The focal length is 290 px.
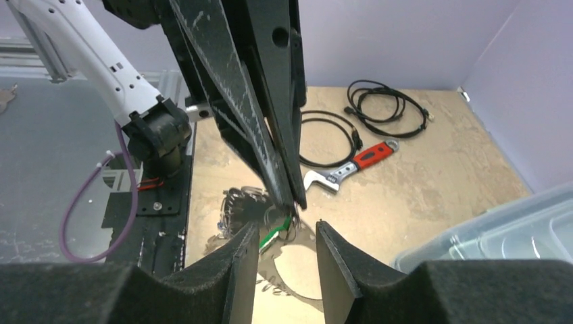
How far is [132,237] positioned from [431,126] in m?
0.69

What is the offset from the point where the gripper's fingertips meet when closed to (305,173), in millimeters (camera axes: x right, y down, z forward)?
(29, -12, 435)

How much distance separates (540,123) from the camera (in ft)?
2.09

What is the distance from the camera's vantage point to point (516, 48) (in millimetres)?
693

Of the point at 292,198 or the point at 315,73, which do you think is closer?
the point at 292,198

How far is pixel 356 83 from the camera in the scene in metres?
0.79

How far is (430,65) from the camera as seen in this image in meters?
0.79

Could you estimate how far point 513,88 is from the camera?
70.0cm

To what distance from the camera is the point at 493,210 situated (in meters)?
0.33

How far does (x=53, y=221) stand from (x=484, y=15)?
3.218ft

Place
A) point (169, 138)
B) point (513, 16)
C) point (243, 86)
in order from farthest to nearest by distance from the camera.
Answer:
point (513, 16)
point (169, 138)
point (243, 86)

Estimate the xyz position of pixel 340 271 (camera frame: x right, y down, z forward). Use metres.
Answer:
(0.013, 0.027, 0.076)

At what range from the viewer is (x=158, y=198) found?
1.631ft

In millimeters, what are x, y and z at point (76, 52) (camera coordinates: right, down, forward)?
(-280, -147, 377)

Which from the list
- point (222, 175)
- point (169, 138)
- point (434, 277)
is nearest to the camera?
point (434, 277)

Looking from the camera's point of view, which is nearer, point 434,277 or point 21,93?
point 434,277

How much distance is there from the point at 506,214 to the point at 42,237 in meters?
0.63

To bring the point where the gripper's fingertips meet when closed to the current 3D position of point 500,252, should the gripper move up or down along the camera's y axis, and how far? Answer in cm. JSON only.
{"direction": "down", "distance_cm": 5.9}

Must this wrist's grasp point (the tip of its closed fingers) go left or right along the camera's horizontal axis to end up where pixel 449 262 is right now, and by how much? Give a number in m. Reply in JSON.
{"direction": "right", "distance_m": 0.021}

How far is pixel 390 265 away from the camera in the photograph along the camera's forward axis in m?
0.38

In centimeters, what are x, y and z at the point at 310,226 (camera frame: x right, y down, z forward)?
(3.2, 10.6, 51.5)

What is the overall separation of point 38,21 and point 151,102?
0.15m

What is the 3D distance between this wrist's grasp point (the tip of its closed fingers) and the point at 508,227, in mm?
284

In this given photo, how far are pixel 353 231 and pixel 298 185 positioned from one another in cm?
40.7

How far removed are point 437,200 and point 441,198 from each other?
0.040 feet

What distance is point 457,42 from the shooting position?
747 mm

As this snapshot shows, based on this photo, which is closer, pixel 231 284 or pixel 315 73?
pixel 231 284
